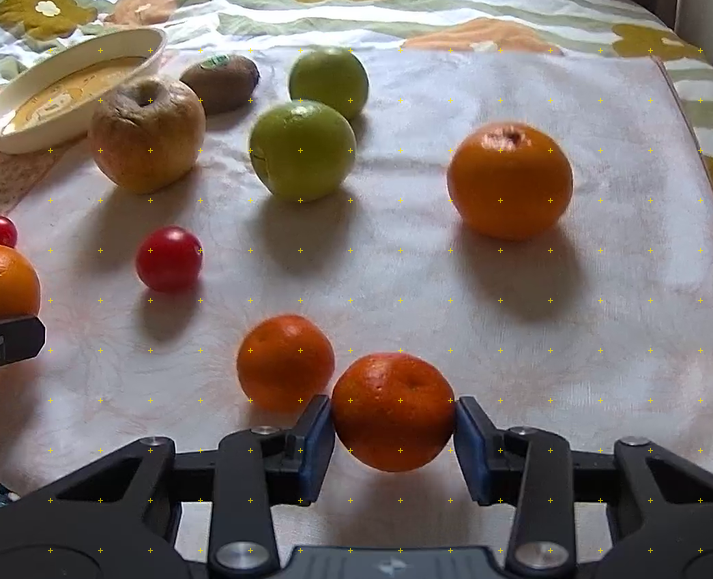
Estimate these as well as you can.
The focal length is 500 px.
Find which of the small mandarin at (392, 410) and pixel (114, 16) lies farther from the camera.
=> Pixel (114, 16).
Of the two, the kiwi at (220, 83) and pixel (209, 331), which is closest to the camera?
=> Pixel (209, 331).
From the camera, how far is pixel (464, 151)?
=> 22.7 centimeters.
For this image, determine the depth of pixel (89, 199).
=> 29.5 centimeters.
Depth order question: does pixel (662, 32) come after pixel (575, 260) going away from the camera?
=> Yes.
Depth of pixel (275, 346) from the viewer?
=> 17.3 centimeters.
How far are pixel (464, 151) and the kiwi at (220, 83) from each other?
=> 19.7 centimeters.
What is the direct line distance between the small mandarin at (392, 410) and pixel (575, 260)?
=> 14.6 centimeters.
